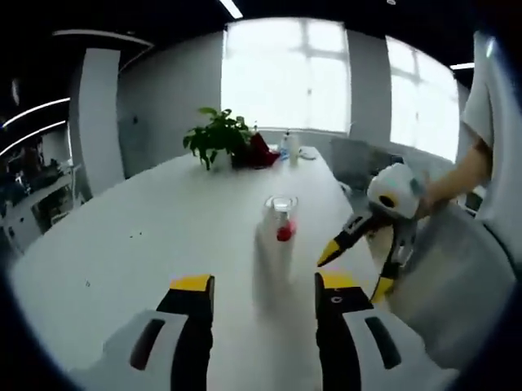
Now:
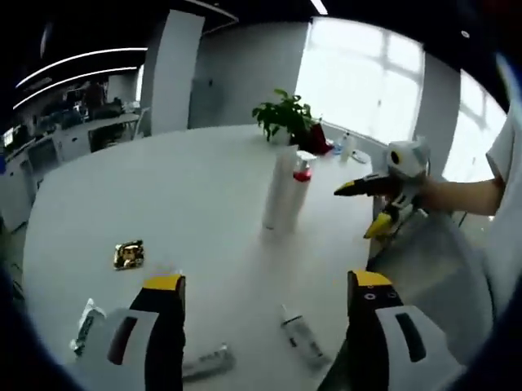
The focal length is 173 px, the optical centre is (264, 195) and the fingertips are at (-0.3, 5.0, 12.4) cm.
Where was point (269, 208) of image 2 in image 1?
[258, 284]
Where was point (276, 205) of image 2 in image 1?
[264, 279]
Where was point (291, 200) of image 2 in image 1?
[279, 265]
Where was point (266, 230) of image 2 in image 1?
[259, 307]
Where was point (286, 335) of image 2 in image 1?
out of view
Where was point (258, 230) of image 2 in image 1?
[247, 308]
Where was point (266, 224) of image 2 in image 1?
[258, 302]
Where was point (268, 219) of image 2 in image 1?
[260, 297]
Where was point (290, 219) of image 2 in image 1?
[283, 283]
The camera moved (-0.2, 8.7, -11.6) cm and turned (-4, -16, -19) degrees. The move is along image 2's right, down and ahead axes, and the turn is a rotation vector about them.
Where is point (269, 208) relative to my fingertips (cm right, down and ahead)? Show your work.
In image 1: (258, 284)
Lens distortion: too large to triangulate
Depth by eye ≈ 30.6 cm
Right of the camera = (x − centre x) × depth / focal length = (269 − 264) × 30.6 / 173 = 0.9 cm
Down from the camera = (y − centre y) × depth / focal length = (208 − 195) × 30.6 / 173 = 2.3 cm
Offset = (right, down, depth) − fingertips = (0.9, 2.3, 30.6) − (-0.3, 5.0, 12.4) = (1.2, -2.7, 18.2) cm
Between the fingers? no
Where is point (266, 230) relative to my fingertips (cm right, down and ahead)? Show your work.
In image 1: (259, 307)
Lens distortion: too large to triangulate
Depth by eye ≈ 33.2 cm
Right of the camera = (x − centre x) × depth / focal length = (266 − 264) × 33.2 / 173 = 0.4 cm
Down from the camera = (y − centre y) × depth / focal length = (230 − 195) × 33.2 / 173 = 6.7 cm
Offset = (right, down, depth) − fingertips = (0.4, 6.7, 33.2) − (-0.3, 5.0, 12.4) = (0.7, 1.7, 20.8) cm
Between the fingers? no
